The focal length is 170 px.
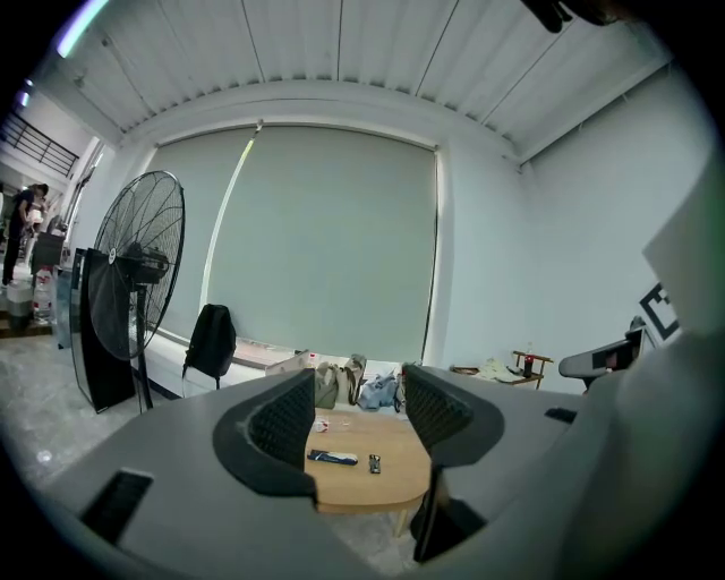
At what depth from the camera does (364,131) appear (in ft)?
4.183

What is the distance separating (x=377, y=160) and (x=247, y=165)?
1.130m

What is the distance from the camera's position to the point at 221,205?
42.81 inches

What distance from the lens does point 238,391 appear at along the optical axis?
5.5cm

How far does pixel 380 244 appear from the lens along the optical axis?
1.222 metres

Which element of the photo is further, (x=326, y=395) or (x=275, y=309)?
(x=275, y=309)

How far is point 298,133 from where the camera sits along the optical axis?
3.933 feet

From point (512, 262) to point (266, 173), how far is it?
7.075ft

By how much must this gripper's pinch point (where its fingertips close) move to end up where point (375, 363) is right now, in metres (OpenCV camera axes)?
(0.096, 0.482, 1.053)

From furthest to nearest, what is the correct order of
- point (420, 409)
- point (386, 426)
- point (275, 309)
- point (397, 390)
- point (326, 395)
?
point (275, 309) → point (397, 390) → point (326, 395) → point (386, 426) → point (420, 409)

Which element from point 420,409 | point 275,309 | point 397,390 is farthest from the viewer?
point 275,309

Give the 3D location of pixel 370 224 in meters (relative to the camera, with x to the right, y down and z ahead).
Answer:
(0.075, -0.471, 1.222)

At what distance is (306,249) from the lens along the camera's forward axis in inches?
45.39

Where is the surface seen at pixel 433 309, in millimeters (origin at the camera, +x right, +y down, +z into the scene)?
(543, 162, 1223)

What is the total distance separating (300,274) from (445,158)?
1.592 m

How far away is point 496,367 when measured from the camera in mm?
843

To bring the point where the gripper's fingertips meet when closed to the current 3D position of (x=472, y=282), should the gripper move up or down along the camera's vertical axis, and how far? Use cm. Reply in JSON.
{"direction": "up", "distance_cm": 9.3}

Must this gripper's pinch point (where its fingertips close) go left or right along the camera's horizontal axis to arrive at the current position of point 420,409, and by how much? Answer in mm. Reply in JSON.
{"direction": "right", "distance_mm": 23}

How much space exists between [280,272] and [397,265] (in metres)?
0.831

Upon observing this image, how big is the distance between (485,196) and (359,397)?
181.2 centimetres

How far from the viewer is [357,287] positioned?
1.182m

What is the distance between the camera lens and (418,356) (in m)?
1.211

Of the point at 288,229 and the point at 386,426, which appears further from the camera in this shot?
the point at 288,229

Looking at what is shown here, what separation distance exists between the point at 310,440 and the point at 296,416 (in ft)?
2.404

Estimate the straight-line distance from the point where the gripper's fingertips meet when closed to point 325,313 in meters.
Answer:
1.071

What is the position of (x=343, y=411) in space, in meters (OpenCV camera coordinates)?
(-0.088, 0.637, 0.767)

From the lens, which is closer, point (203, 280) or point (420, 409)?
point (420, 409)
